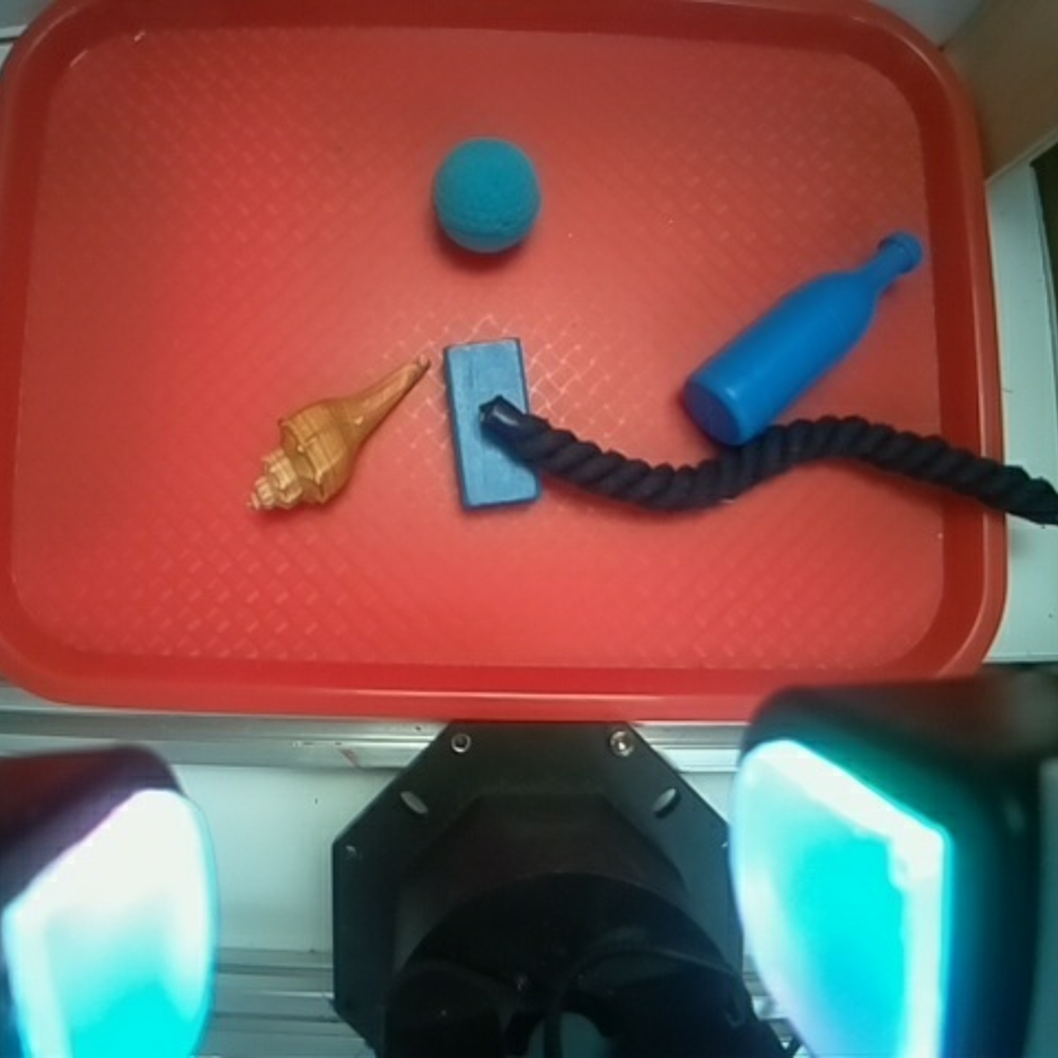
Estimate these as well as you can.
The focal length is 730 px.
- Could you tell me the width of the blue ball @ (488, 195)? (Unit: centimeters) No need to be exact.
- About 4 centimeters across.
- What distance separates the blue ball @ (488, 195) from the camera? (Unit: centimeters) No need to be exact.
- It's 26 centimeters away.
